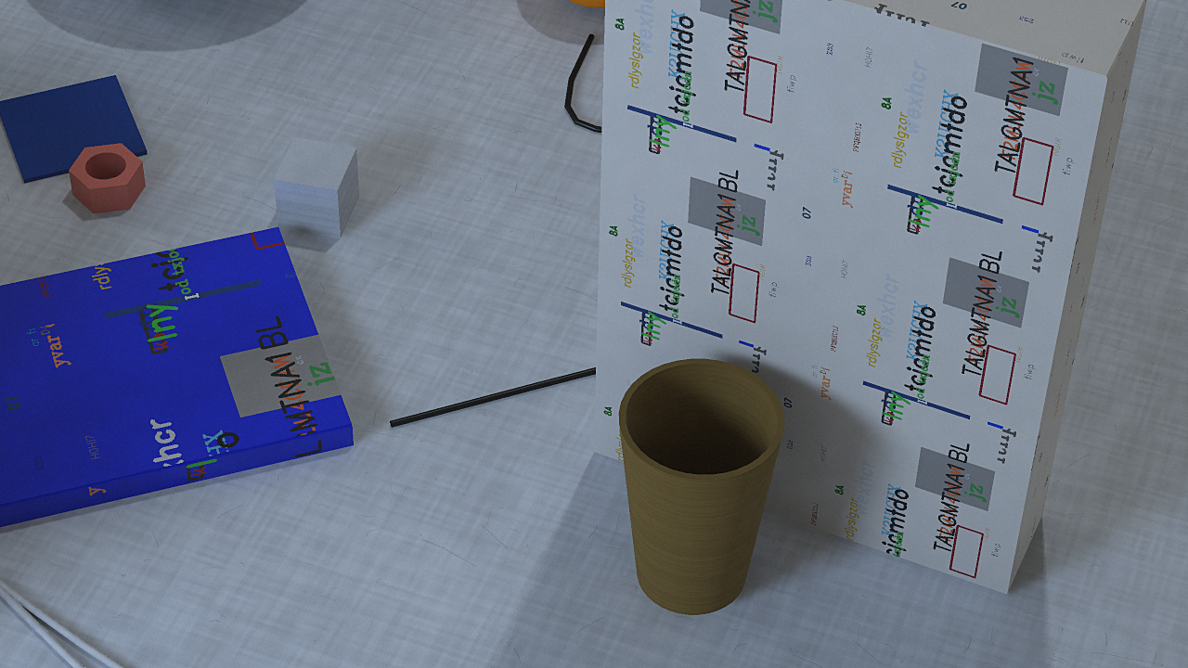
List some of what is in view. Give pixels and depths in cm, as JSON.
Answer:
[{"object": "cup", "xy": [696, 512], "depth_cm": 115.4}]

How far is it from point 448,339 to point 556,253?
0.080 m

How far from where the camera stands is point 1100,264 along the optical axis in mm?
1377

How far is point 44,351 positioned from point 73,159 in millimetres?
150

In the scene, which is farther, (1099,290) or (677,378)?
(1099,290)

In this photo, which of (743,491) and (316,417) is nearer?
(743,491)

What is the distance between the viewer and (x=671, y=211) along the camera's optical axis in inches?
45.47

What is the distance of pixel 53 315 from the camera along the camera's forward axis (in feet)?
4.329

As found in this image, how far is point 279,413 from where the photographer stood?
50.29 inches

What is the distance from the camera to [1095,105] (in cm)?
102.3

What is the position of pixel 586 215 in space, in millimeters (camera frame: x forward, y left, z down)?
(1396, 4, -60)

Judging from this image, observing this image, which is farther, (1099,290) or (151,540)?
(1099,290)

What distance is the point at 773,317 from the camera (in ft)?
3.843

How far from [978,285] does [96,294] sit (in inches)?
17.86

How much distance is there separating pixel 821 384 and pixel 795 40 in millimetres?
183

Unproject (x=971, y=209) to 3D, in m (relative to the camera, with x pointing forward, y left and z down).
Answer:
(1.083, -0.149, -0.049)

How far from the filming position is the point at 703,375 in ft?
3.894

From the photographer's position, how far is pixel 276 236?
4.467 feet
